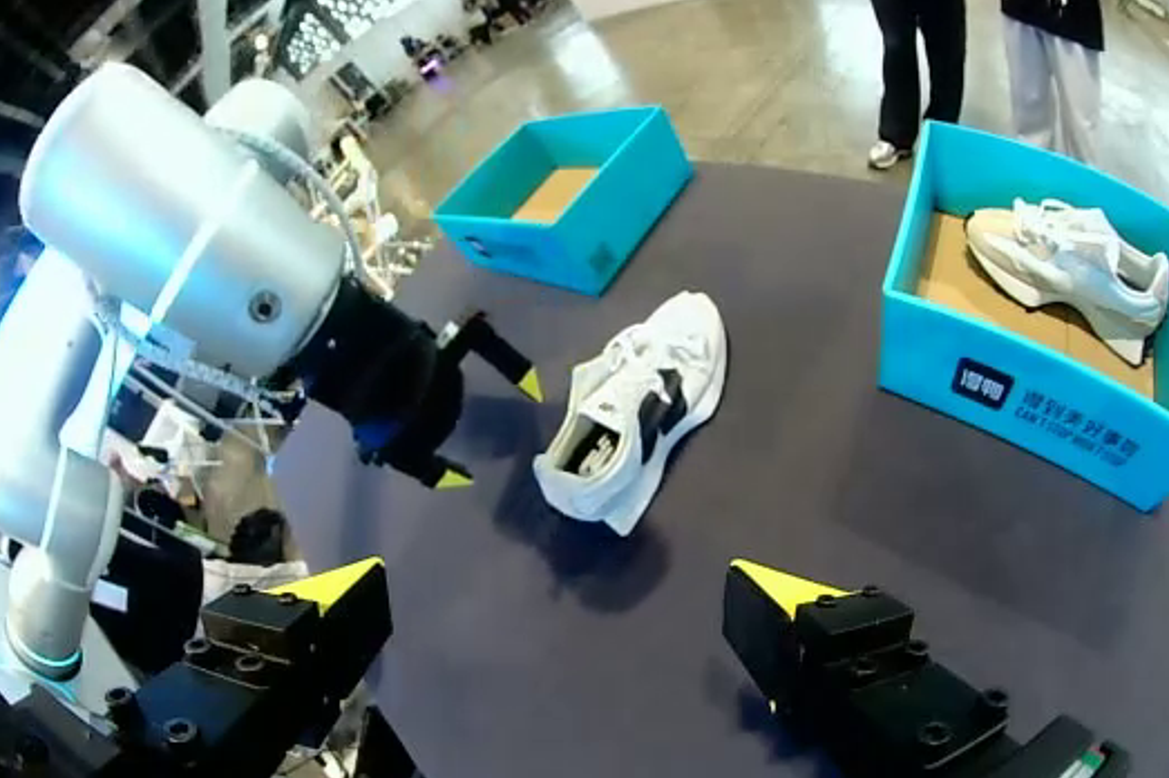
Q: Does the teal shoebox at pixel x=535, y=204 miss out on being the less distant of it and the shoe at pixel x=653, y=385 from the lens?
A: Yes.
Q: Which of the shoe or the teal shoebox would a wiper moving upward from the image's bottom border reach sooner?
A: The shoe.
